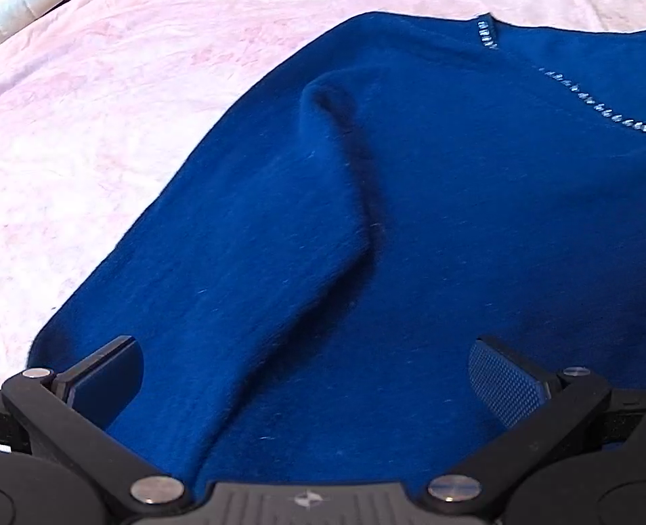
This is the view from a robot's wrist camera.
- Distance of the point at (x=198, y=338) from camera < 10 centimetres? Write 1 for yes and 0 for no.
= 0
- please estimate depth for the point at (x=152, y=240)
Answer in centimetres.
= 24.8
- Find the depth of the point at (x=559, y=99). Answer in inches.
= 10.6
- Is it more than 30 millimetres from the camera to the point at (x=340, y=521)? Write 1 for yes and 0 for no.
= 1
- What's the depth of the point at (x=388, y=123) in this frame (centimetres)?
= 27.9
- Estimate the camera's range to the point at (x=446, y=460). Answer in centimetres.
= 15.4
